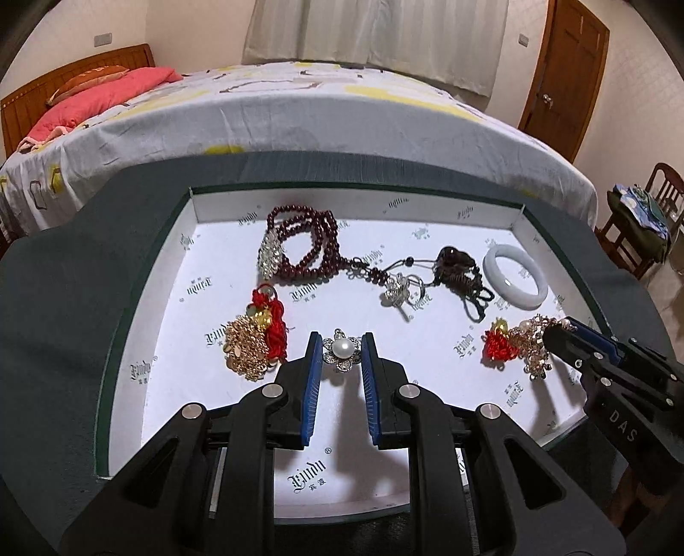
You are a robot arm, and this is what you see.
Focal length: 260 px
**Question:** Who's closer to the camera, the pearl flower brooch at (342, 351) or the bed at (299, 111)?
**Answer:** the pearl flower brooch

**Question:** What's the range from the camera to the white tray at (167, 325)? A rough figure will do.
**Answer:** about 14 centimetres

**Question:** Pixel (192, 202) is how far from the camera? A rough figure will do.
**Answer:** about 19 centimetres

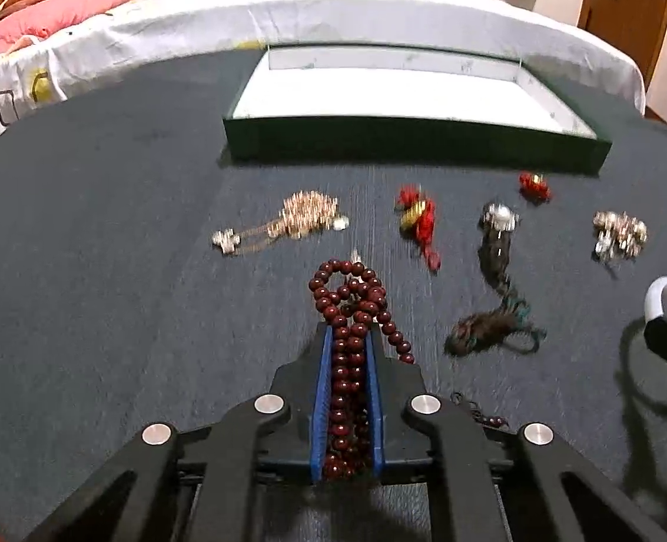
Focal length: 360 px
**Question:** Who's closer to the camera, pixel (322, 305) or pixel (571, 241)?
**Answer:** pixel (322, 305)

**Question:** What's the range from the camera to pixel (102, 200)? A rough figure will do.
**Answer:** about 23 centimetres

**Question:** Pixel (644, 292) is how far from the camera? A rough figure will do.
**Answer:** about 18 centimetres

